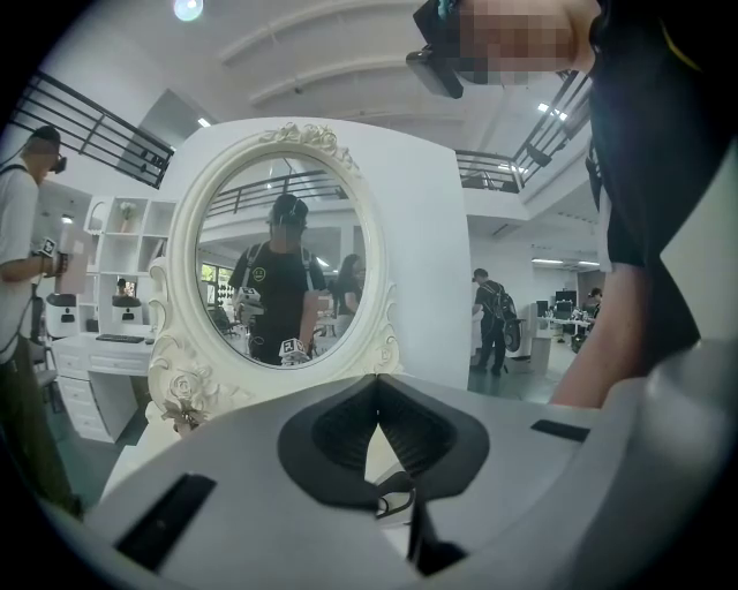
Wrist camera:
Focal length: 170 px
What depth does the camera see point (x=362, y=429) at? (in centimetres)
~8.4 cm
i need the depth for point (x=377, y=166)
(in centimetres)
~86.3 cm
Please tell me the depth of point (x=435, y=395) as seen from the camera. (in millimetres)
~74 mm
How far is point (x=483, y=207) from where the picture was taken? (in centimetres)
~230.4 cm
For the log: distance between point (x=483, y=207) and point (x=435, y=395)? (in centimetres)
~311.9 cm
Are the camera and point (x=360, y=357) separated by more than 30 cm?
yes
